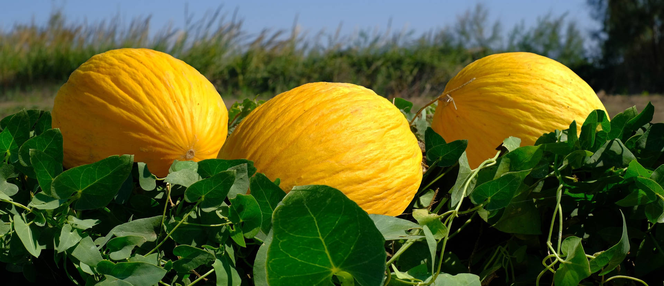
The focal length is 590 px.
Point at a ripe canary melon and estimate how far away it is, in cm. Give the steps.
Location: (333, 144)
Edge pixels: (241, 122), (421, 168)
Apparent span = √((421 − 241)² + (168 − 122)²) = 186 px
True span ≈ 21.6 cm
Distance from the camera = focal length × true span ÷ apparent span = 590 × 21.6 ÷ 186 = 68.5 cm
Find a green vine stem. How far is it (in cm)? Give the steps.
Location: (173, 229)
Edge pixels: (147, 255), (200, 201)
Apparent span = √((200 − 147)² + (255 − 201)²) = 76 px
True span ≈ 7.1 cm
Distance from the camera = focal length × true span ÷ apparent span = 590 × 7.1 ÷ 76 = 55.1 cm
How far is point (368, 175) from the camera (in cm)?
66.9
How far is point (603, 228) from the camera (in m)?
0.67
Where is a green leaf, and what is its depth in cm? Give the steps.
Location: (93, 181)
Edge pixels: (53, 196), (132, 163)
Apparent span = √((132 − 53)² + (196 − 163)²) = 86 px
True span ≈ 8.0 cm
Distance from the camera = focal length × true span ÷ apparent span = 590 × 8.0 ÷ 86 = 54.9 cm
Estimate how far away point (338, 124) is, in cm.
68.2
